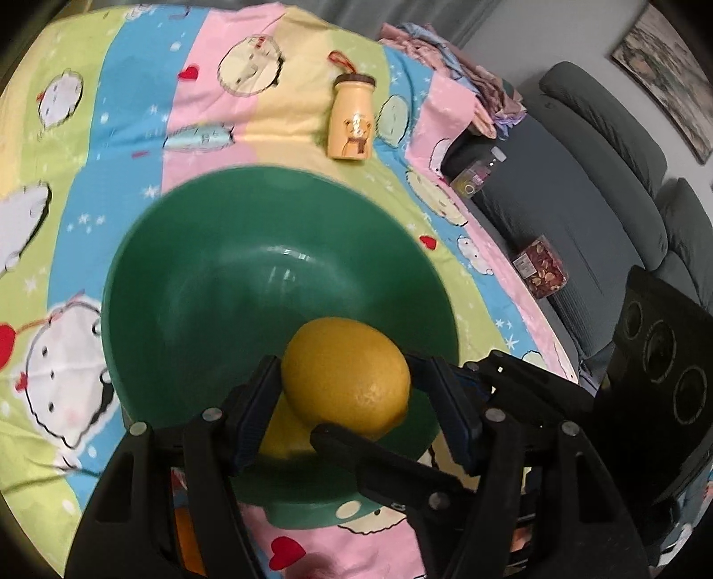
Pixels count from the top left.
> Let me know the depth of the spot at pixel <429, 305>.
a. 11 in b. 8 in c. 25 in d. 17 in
b.
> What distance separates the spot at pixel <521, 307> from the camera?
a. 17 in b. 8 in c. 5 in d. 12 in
a.
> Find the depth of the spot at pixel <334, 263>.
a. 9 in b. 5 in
a.
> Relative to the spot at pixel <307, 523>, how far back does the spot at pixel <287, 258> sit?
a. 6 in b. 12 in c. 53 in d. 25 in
a.
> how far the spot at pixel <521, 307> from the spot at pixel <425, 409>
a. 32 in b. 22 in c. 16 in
c.
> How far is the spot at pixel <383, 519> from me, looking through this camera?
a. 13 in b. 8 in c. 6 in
c.
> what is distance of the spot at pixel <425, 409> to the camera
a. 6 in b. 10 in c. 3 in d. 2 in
a.
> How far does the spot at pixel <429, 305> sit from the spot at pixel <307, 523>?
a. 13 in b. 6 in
b.
